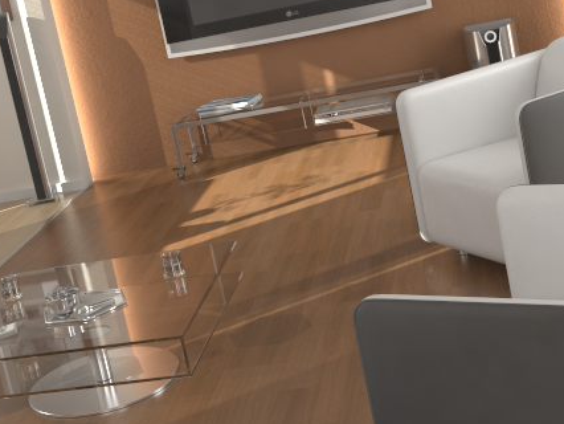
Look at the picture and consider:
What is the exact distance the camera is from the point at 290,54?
7.05 meters

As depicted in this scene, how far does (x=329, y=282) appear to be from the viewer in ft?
15.1

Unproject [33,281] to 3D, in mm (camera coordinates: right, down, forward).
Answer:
(-918, 258, 4310)

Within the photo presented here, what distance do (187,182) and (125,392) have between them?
118 inches

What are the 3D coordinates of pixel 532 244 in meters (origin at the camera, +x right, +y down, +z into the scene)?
(0.61, 0.08, 2.95)

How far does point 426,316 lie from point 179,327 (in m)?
1.34

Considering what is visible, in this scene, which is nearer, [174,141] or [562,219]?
[562,219]

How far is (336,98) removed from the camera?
6.65 meters

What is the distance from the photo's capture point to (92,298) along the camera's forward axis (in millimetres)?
3961

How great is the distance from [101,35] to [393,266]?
128 inches

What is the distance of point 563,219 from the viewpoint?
2.88 meters

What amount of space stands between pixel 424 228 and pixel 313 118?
2.42m

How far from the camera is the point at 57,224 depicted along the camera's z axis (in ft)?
21.1

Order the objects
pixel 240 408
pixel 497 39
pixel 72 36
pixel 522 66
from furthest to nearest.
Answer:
pixel 72 36
pixel 497 39
pixel 522 66
pixel 240 408

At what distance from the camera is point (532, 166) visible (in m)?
3.91

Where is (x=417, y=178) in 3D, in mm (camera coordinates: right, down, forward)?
(516, -132, 4571)

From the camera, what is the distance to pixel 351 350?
3909 mm

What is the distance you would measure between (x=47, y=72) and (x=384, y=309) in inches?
198

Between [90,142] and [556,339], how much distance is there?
217 inches

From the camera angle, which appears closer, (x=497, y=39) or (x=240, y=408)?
(x=240, y=408)

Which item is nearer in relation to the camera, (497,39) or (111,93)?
(497,39)

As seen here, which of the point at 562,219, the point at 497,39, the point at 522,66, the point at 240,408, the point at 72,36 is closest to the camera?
the point at 562,219

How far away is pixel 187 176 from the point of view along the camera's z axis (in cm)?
694
